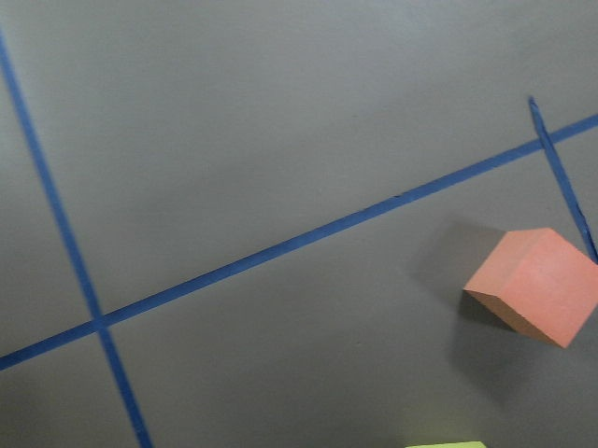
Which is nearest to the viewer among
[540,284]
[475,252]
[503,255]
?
[540,284]

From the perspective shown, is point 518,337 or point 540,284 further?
point 518,337

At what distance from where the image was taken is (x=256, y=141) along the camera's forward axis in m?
0.366

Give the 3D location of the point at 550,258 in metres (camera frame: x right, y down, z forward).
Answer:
(0.176, 0.022, 0.305)

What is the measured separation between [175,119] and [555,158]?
1.062 ft

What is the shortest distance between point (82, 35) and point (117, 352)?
0.269 m

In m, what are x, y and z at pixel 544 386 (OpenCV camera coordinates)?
(0.202, 0.133, 0.358)

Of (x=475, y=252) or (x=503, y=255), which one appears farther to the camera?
(x=475, y=252)

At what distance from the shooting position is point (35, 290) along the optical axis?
357 mm

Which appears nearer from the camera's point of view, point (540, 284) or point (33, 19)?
point (540, 284)

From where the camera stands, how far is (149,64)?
0.368 meters

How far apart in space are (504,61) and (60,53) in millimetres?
379

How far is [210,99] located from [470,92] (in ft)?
0.724

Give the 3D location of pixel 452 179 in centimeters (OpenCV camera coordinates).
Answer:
(12.9, -4.0, 36.6)

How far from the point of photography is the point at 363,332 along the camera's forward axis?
359 millimetres

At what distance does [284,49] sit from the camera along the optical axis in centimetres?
37.0

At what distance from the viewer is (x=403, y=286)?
14.22 inches

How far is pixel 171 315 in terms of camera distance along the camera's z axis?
35.8 cm

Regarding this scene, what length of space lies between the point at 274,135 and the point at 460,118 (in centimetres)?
15.8

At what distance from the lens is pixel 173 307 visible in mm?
358

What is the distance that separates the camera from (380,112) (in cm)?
36.8

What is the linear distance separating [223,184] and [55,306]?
0.171 m

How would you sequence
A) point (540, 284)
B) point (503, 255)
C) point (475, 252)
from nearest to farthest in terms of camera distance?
point (540, 284) → point (503, 255) → point (475, 252)
